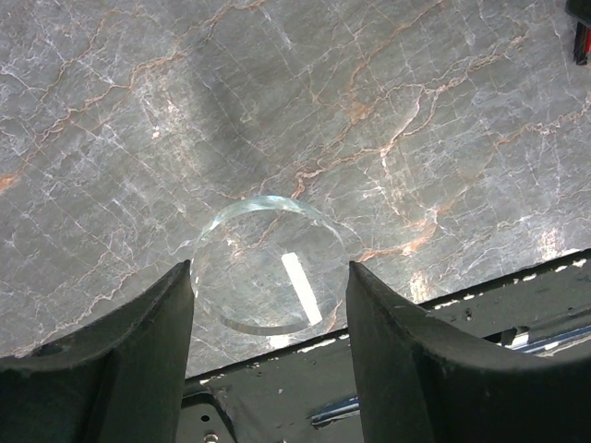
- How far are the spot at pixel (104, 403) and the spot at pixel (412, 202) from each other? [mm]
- Roughly 205 mm in a straight line.
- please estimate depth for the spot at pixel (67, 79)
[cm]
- It's roughly 19.0 cm from the lens.
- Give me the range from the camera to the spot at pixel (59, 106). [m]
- Its depth is about 0.194 m.
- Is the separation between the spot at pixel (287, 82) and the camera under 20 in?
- Yes.
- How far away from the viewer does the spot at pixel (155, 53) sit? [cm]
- The spot at pixel (155, 53) sits about 19.0 cm away.
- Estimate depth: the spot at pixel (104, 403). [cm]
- It's about 6.4 cm away.
